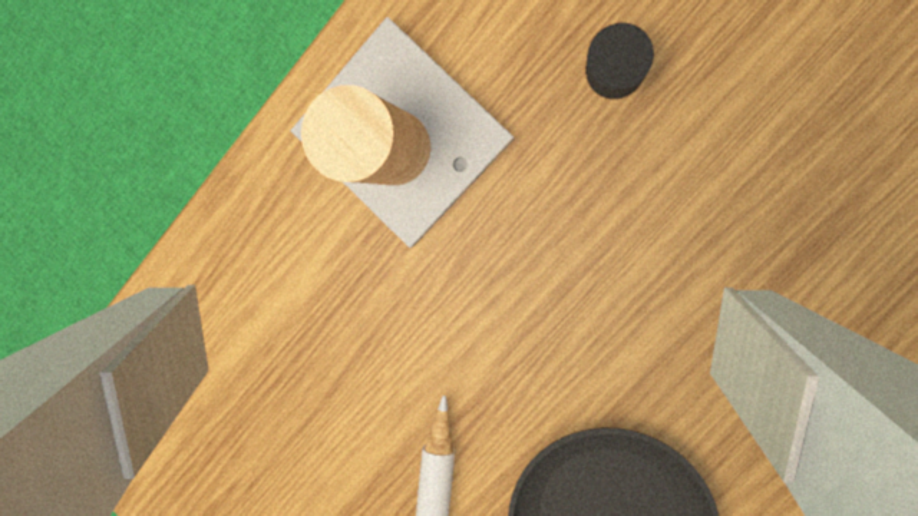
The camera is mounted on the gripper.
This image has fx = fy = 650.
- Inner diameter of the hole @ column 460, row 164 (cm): 0.7 cm
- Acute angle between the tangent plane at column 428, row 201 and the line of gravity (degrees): 90 deg
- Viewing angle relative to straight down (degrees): 11 deg
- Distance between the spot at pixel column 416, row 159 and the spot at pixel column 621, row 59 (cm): 9.7 cm
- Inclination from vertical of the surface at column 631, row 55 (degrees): 90 deg
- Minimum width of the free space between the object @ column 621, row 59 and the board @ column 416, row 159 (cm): 4.2 cm
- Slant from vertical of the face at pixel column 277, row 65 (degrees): 90 deg
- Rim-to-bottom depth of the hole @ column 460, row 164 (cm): 0.7 cm
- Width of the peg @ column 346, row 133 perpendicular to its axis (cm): 3.6 cm
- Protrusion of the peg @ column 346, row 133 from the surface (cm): 6.7 cm
